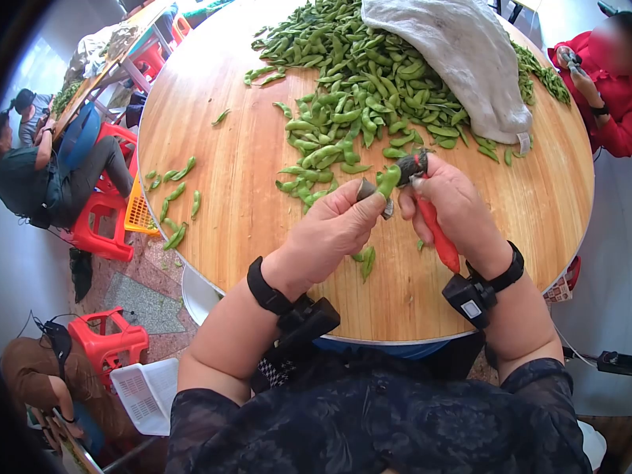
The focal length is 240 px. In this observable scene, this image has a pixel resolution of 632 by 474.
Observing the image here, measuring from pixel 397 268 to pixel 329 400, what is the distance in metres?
0.178

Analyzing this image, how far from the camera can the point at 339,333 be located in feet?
0.927

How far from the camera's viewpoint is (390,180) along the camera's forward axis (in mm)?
216

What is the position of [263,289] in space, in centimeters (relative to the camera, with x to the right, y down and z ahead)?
(-5.4, 5.3, 24.1)

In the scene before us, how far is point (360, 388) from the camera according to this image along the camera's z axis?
235 mm

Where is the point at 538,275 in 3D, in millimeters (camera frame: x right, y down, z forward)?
(346, 62, 256)

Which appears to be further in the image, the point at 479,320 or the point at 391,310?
the point at 391,310

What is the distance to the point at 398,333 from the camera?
274 mm

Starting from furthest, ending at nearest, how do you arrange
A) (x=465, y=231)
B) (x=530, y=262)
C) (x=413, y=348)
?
1. (x=413, y=348)
2. (x=530, y=262)
3. (x=465, y=231)

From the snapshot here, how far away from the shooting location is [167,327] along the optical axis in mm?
1109

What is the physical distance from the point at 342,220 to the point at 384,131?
0.191 m

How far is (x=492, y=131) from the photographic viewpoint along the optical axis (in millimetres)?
283

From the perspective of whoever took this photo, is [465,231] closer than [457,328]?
Yes

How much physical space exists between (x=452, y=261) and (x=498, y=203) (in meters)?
0.160

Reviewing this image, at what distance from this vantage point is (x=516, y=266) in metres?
0.185

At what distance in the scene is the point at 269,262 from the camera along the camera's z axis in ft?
0.761

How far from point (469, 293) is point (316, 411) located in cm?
19.8

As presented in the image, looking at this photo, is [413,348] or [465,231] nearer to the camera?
[465,231]

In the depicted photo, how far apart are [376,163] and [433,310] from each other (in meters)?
0.212

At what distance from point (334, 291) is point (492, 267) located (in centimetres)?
18.5

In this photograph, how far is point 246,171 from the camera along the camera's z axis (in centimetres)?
33.6

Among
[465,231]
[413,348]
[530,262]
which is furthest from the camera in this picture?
[413,348]

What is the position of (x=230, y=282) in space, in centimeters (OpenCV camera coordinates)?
(-11.6, 6.0, 31.0)
